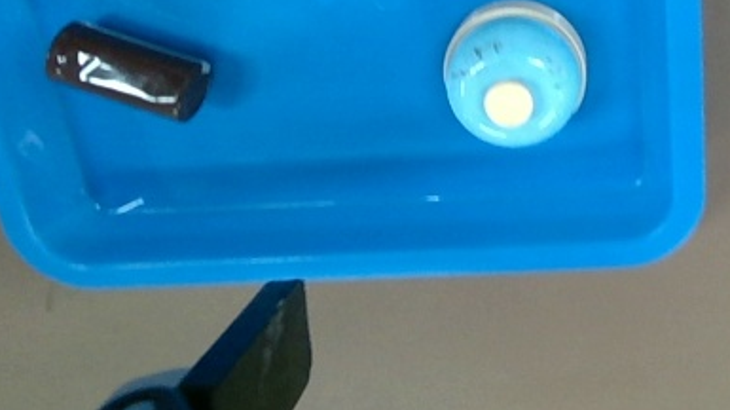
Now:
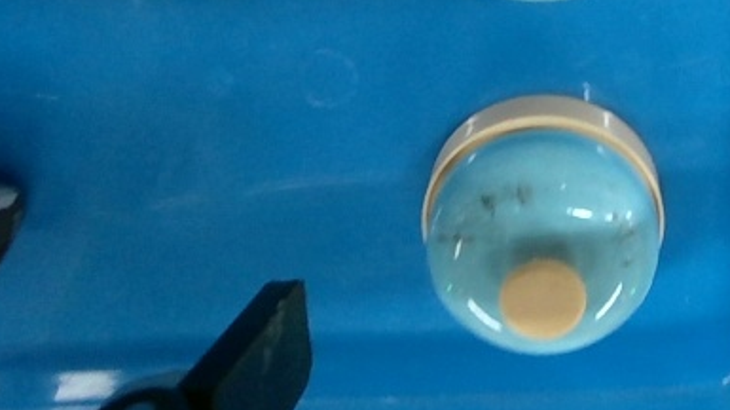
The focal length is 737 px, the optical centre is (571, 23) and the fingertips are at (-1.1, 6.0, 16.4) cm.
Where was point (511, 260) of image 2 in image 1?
[491, 84]
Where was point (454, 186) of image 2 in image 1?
[461, 46]
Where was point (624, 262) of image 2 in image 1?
[557, 86]
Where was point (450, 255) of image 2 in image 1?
[458, 83]
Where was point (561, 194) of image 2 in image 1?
[518, 48]
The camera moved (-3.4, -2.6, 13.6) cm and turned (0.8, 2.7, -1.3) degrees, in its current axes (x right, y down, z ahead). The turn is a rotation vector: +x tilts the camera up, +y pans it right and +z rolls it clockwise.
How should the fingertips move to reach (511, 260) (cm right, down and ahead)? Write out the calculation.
Match in image 1: (491, 84)
Lens distortion: small
Corrected for the turn = (491, 84) rotated by (-0.8, -2.7, 1.3) degrees = (454, 93)
Parallax in y = 93 - 260 = -167 px
Pixels from centre = 93 - 23 = 70 px
Depth = (focal length · move down - pixels from centre · move ahead) / parallax = (737 · (-2.6) - 70 · 13.6) / (-167) = (-1916.2 - 952) / (-167) = -2868.2 / (-167) = 17.2 cm
Right of the camera = (x - centre x) · depth / focal length = (511 - 571) · 17.2 / 737 = -1.4 cm
Down from the camera = (y - centre y) · depth / focal length = (260 - 23) · 17.2 / 737 = 5.5 cm
Offset = (right, down, depth) - fingertips = (-1.4, 5.5, 17.2) - (-1.1, 6.0, 16.4) = (-0.3, -0.5, 0.8) cm
Between the fingers? maybe
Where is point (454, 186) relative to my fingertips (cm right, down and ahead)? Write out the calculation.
Match in image 1: (461, 46)
Lens distortion: small
Corrected for the turn = (461, 46) rotated by (-0.8, -2.7, 1.3) degrees = (425, 54)
Parallax in y = 54 - 186 = -132 px
Pixels from centre = 54 - 23 = 31 px
Depth = (focal length · move down - pixels from centre · move ahead) / parallax = (737 · (-2.6) - 31 · 13.6) / (-132) = (-1916.2 - 421.6) / (-132) = -2337.8 / (-132) = 17.7 cm
Right of the camera = (x - centre x) · depth / focal length = (454 - 571) · 17.7 / 737 = -2.8 cm
Down from the camera = (y - centre y) · depth / focal length = (186 - 23) · 17.7 / 737 = 3.9 cm
Offset = (right, down, depth) - fingertips = (-2.8, 3.9, 17.7) - (-1.1, 6.0, 16.4) = (-1.7, -2.1, 1.3) cm
Between the fingers? no
